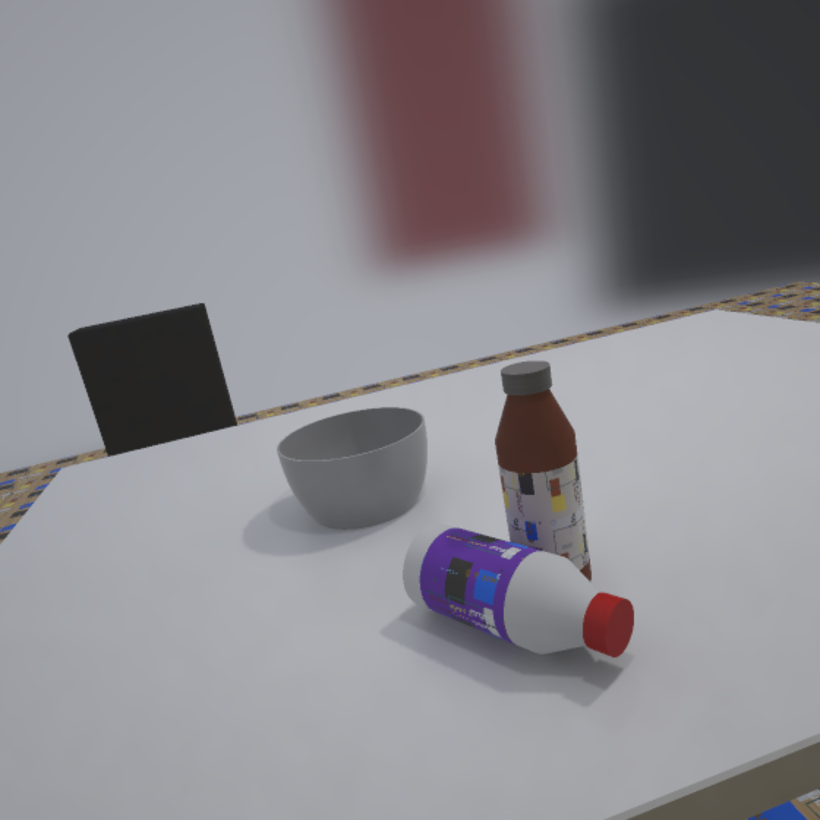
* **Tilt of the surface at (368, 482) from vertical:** 8°
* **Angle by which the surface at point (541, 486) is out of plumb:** 0°
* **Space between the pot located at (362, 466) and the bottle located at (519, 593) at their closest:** 111 millimeters
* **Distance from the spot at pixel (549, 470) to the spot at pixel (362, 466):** 184 millimeters
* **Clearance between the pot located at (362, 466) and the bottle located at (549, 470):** 128 millimeters
